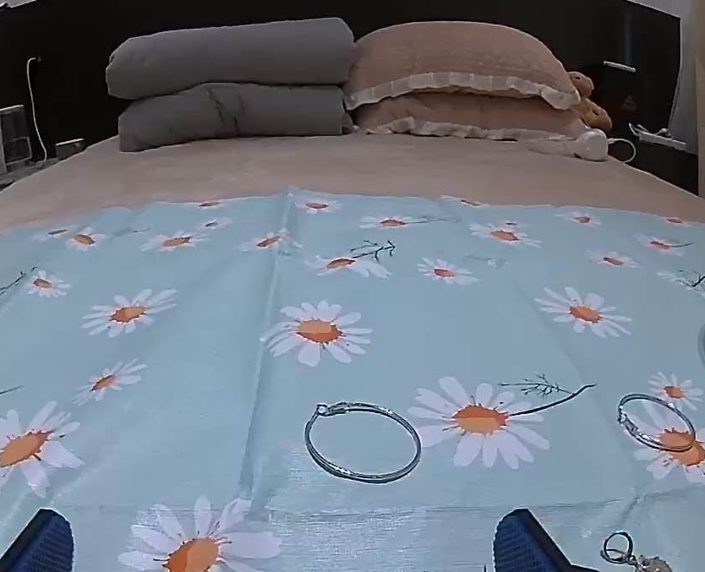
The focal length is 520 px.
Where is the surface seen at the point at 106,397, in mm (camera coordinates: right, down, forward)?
(-113, 49, 217)

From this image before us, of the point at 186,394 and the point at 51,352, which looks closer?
the point at 186,394

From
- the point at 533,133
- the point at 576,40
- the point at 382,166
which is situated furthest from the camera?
the point at 576,40

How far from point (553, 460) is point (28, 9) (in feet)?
6.728

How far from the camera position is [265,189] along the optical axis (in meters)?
0.642

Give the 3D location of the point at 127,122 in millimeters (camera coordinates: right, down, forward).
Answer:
(-568, -447, 1230)

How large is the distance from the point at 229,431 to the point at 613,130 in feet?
6.027

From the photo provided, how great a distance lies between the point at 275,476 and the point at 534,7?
75.37 inches

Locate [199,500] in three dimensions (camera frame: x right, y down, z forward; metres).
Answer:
(-0.052, 0.074, 0.163)

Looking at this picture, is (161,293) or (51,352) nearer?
(51,352)

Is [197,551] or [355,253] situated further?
[355,253]

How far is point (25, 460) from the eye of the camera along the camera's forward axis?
0.571 ft

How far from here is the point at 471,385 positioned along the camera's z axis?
0.777 ft

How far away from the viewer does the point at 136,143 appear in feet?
4.014

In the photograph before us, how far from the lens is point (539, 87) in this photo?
4.240 ft

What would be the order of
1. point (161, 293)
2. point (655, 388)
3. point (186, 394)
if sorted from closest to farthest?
point (186, 394) → point (655, 388) → point (161, 293)

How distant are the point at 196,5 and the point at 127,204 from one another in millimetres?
1240

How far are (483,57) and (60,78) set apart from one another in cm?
137.6

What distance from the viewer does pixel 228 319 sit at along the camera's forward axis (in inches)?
11.33

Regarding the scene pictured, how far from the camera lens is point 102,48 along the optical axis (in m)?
1.512

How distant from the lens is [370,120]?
1.358 meters

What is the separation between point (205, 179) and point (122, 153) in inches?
22.81

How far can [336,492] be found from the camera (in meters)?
0.172
